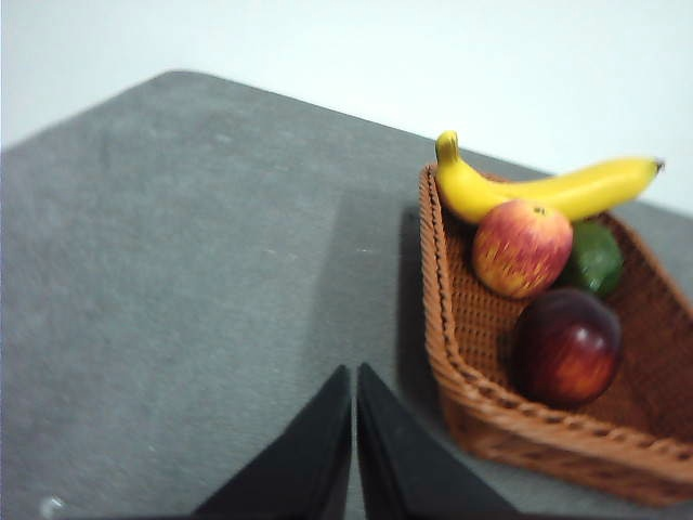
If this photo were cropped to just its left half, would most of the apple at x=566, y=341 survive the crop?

no

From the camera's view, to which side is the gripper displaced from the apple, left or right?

left

